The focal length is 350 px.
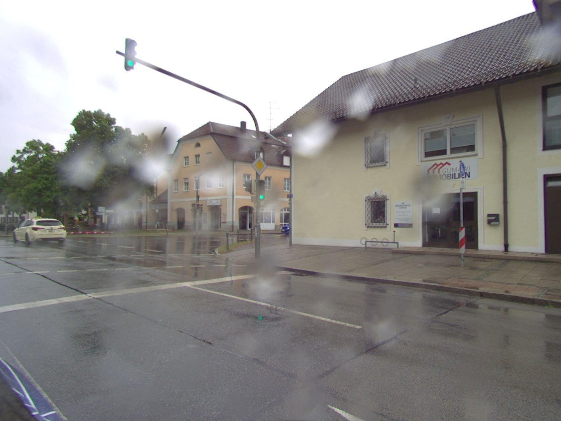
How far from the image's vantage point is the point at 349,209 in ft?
55.1

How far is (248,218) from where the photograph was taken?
4250 centimetres

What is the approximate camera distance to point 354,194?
16596 millimetres

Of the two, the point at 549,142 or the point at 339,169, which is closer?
the point at 549,142

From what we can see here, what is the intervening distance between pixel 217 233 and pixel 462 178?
29.9 meters

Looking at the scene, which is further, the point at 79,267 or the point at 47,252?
the point at 47,252

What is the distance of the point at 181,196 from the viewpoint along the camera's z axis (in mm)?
45815

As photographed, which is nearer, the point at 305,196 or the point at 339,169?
the point at 339,169

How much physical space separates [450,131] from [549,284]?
6.31 m

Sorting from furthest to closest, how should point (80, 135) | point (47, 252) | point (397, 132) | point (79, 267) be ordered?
point (80, 135) → point (47, 252) → point (397, 132) → point (79, 267)

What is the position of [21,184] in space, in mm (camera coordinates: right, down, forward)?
(-39206, -3860, 55155)

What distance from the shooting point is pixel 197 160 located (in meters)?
44.1

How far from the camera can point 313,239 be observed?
60.3 feet

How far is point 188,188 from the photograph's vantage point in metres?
44.9

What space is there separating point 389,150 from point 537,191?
5835mm

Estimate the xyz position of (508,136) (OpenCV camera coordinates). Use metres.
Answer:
(8.10, -2.55, 12.02)

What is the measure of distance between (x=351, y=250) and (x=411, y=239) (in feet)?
9.51

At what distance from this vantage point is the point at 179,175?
46329 mm

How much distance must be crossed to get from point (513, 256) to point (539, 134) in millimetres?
4190

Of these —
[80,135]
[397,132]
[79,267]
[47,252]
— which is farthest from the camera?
[80,135]

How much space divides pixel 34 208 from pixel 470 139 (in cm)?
5523

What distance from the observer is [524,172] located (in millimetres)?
11680

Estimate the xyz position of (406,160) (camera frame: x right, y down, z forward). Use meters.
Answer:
(5.43, -2.09, 14.76)
